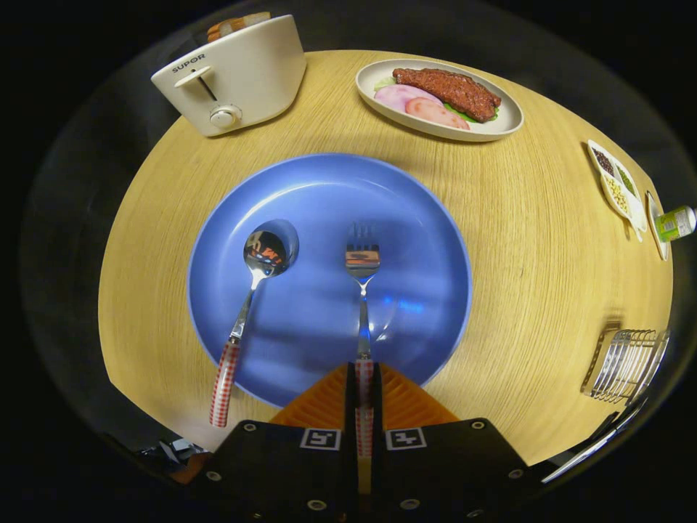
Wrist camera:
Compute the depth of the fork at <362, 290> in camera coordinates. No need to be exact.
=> about 169 mm
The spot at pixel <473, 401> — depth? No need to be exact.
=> about 152 mm
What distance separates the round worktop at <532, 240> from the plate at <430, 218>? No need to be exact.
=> about 111 mm
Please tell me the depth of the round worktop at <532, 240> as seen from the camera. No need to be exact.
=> about 170 mm
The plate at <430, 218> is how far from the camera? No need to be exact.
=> about 160 mm
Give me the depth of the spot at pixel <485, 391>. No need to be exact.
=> about 152 mm
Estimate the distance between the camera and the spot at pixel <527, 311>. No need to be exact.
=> about 160 mm
